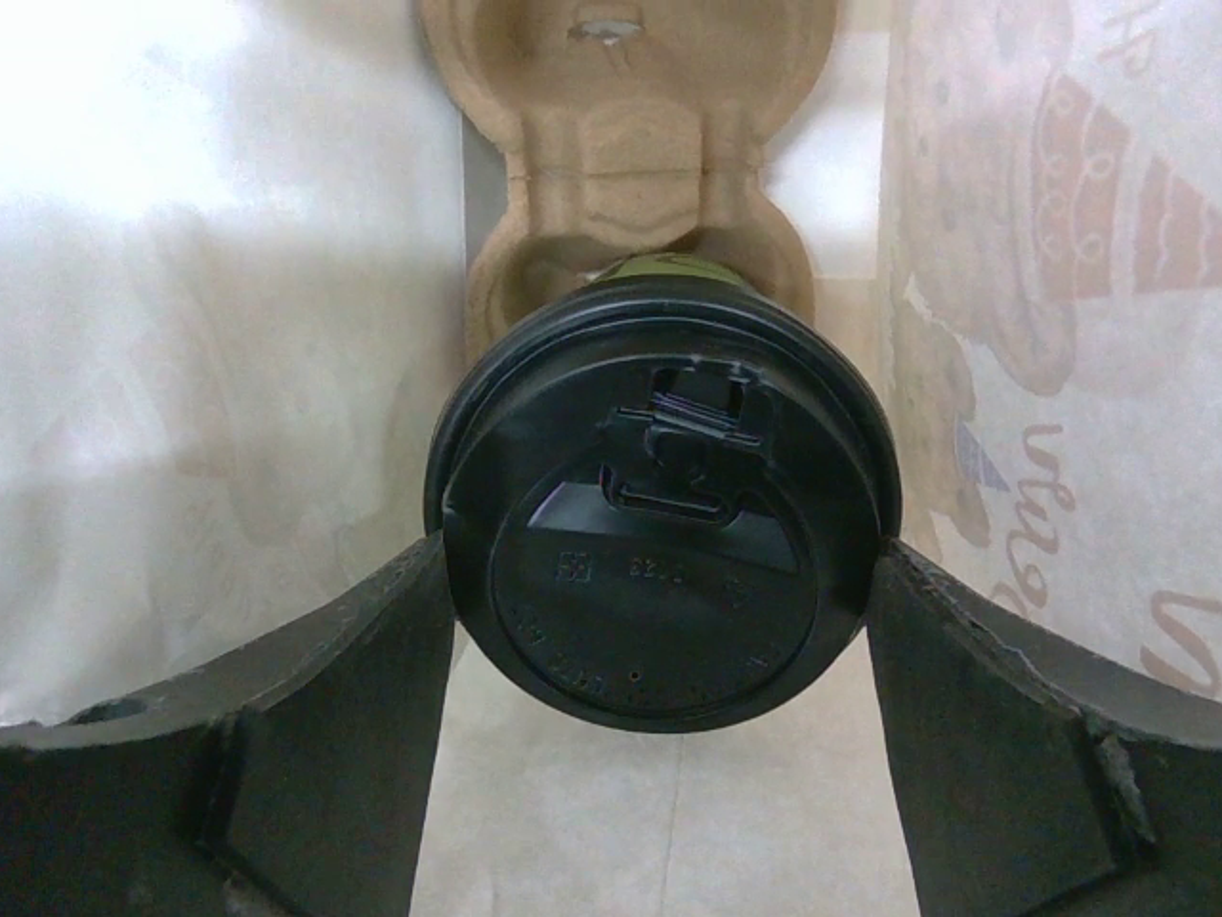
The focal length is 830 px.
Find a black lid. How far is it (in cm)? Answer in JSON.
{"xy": [661, 491], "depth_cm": 13.3}
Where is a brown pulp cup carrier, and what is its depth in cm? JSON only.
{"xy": [690, 104], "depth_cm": 22.1}
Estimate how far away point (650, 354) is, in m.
0.125
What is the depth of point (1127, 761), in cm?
6.2
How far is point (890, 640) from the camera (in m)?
0.128
